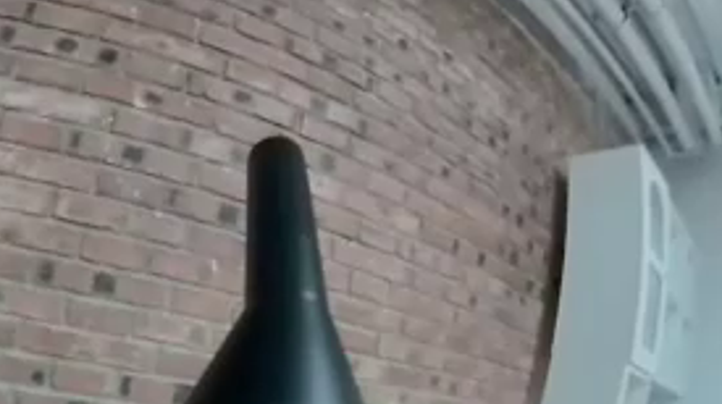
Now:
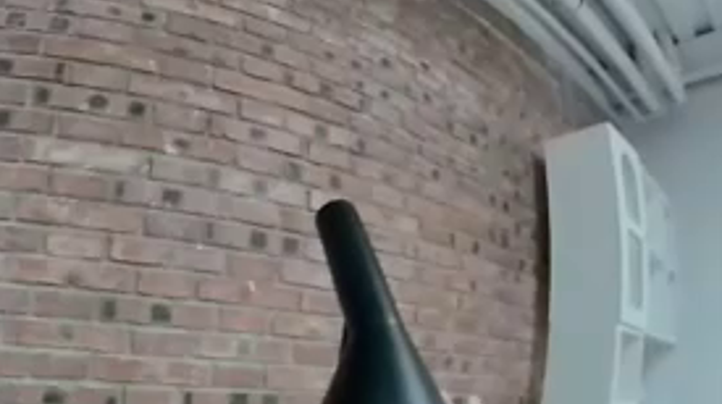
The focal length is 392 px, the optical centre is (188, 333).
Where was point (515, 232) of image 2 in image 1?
[527, 250]
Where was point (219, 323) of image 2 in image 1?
[171, 303]
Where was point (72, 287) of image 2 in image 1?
[8, 243]
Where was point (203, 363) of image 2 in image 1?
[147, 345]
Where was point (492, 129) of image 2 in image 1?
[514, 135]
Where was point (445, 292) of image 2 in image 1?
[439, 303]
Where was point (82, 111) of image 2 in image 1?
[48, 54]
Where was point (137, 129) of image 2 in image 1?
[105, 78]
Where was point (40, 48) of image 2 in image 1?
out of view
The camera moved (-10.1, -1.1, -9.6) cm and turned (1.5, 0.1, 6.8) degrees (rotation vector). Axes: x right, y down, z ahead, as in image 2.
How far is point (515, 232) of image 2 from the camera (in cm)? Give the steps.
Match in image 1: (527, 250)
Lens distortion: too large to triangulate
Depth by eye ≈ 110.8 cm
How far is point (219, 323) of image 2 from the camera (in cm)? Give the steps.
Match in image 1: (171, 303)
Lens distortion: small
Without the rotation = (171, 303) rotated by (-1.5, -0.1, -6.8) degrees = (168, 316)
Disparity in x = 168 - 219 = -51 px
Pixels from centre = 168 - 188 = -20 px
Depth = (focal length · move right - pixels from centre · move ahead) / disparity = (392 · (-10.1) - (-20) · (-9.6)) / (-51) = (-3959.2 - 192) / (-51) = -4151.2 / (-51) = 81.4 cm
